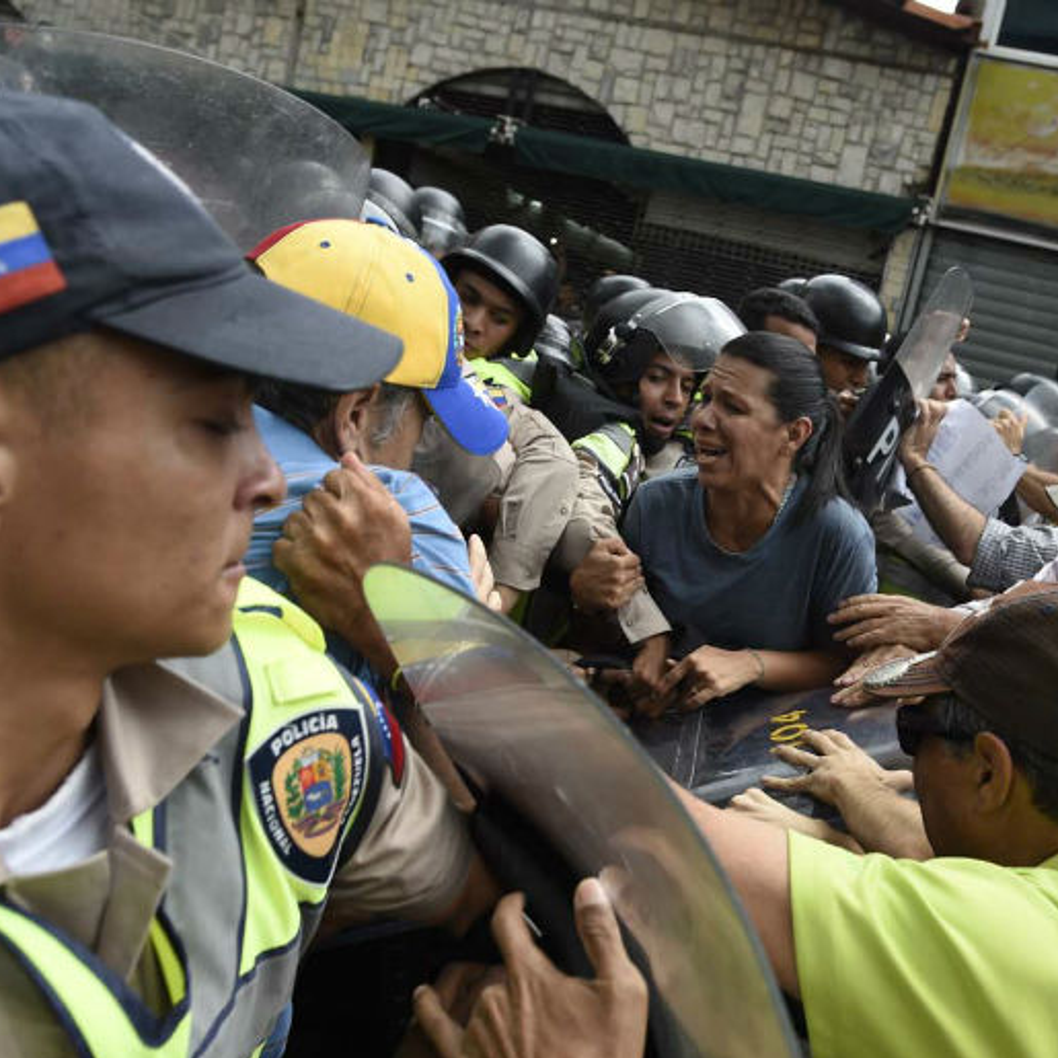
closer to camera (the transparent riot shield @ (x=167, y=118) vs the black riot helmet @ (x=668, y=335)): The transparent riot shield
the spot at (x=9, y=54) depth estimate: 5.5 ft
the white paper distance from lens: 7.9 ft
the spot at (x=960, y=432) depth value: 7.9 ft
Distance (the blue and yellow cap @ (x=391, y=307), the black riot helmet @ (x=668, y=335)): 3.6 ft
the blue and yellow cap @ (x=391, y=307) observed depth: 4.7 ft
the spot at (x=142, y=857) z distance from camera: 3.2 ft
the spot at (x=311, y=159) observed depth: 5.8 ft
